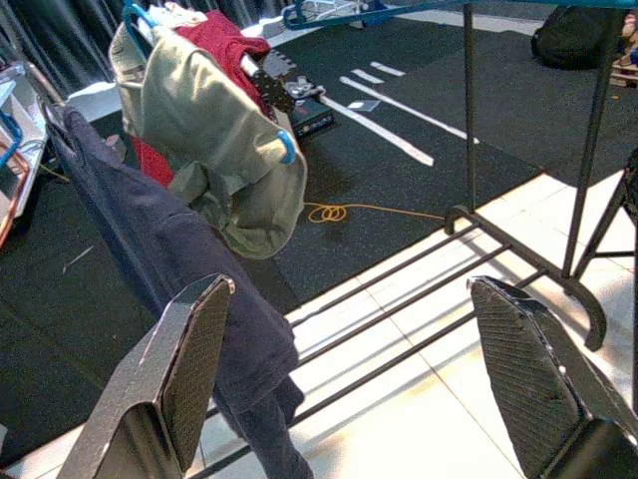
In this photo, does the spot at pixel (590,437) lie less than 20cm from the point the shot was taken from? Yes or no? yes
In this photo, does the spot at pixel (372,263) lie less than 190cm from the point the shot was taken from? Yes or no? yes
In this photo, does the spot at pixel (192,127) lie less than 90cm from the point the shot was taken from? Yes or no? yes
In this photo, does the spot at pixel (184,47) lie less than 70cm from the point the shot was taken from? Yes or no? yes
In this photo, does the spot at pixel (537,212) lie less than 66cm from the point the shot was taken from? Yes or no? no
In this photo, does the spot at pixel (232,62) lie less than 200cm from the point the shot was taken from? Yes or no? yes
